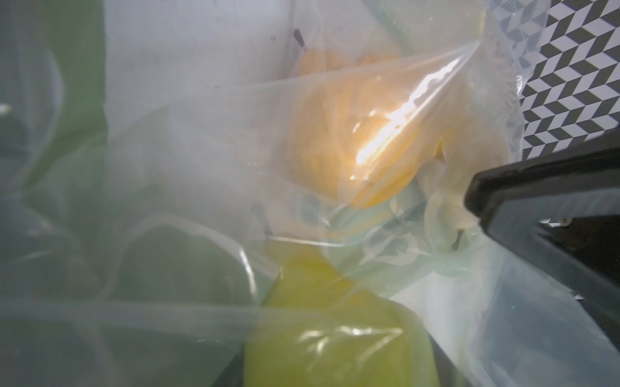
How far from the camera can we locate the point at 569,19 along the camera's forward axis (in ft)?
1.288

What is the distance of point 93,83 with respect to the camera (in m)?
0.079

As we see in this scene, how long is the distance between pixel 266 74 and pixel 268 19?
0.109 ft

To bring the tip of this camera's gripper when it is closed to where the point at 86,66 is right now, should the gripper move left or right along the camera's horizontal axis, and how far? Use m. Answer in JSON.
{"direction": "left", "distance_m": 0.085}

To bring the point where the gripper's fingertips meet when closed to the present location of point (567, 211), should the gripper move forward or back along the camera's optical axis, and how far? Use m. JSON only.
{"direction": "back", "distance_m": 0.022}

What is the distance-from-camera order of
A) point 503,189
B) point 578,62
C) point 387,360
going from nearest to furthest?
1. point 387,360
2. point 503,189
3. point 578,62

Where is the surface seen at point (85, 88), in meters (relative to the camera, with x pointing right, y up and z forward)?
(-0.084, 0.038, 0.077)

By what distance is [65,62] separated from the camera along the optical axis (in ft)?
0.247

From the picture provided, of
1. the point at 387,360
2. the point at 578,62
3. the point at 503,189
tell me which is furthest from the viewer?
the point at 578,62

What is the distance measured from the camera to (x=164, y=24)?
0.308ft

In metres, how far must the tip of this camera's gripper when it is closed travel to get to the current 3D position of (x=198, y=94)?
0.111

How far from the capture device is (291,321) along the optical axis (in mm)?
67

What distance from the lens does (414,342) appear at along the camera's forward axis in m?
0.066

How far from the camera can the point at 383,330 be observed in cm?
6.6

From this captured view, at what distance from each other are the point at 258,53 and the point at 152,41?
0.047m

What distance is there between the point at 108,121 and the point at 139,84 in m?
0.019

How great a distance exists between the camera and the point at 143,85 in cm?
8.7

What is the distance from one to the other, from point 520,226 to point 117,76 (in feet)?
0.527

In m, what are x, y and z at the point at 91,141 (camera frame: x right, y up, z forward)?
(-0.084, 0.020, 0.079)

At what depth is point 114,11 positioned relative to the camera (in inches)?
3.31

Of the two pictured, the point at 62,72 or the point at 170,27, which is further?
the point at 170,27

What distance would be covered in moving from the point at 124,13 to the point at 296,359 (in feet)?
0.439

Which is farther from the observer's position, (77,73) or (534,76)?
(534,76)

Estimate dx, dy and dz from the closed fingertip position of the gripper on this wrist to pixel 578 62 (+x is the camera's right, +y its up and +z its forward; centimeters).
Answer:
(48.6, 29.9, 31.5)

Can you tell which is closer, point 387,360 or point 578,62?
point 387,360

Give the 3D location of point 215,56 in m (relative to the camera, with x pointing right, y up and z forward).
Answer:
(-0.051, 0.066, 0.105)

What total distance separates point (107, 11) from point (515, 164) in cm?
17.3
